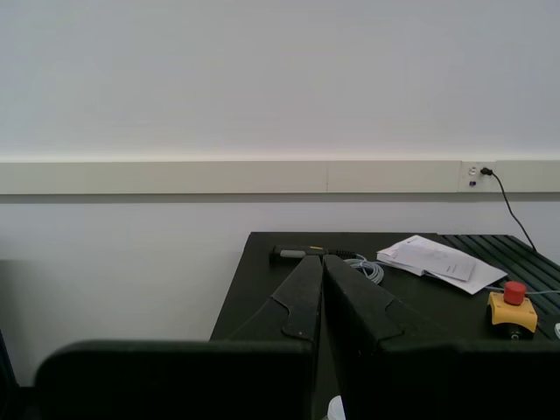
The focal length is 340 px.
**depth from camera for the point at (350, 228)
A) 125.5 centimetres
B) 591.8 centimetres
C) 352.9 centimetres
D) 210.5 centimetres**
A

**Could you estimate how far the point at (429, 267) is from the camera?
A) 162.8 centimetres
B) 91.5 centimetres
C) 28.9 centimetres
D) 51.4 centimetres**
B

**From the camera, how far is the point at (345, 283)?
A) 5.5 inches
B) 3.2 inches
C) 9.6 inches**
B

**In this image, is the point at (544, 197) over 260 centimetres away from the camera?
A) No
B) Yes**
A

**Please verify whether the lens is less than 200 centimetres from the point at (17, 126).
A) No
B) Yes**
B

